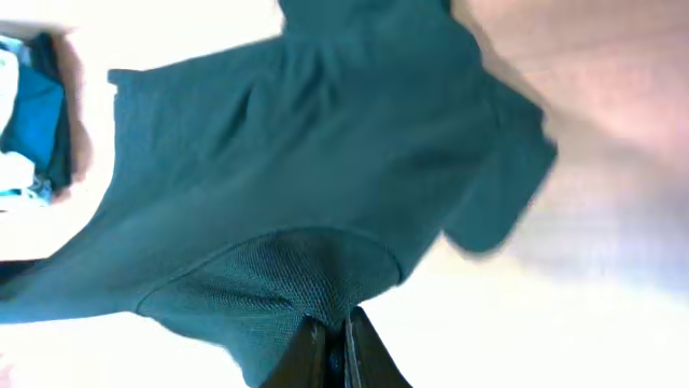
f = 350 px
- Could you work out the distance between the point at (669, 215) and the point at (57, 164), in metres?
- About 0.821 metres, straight-line.
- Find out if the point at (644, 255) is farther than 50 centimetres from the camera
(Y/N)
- N.
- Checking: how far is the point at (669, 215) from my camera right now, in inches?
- Its depth is about 11.9 inches.
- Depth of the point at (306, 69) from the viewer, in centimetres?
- Around 41.4 centimetres.
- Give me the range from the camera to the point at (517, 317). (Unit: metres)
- Depth: 0.347 metres.
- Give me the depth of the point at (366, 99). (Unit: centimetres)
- I'd estimate 38.1 centimetres.
